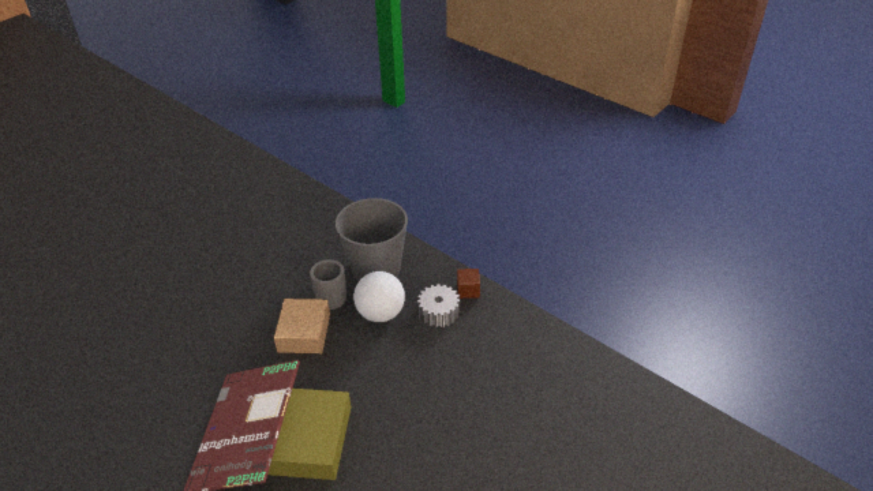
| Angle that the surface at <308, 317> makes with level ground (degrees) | 0 |
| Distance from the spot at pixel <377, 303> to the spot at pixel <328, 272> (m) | 0.10 |
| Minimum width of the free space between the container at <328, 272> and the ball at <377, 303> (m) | 0.02 |
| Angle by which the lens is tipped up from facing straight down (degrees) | 47 |
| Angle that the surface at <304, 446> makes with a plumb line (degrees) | 90 |
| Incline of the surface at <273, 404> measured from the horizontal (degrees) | 22 |
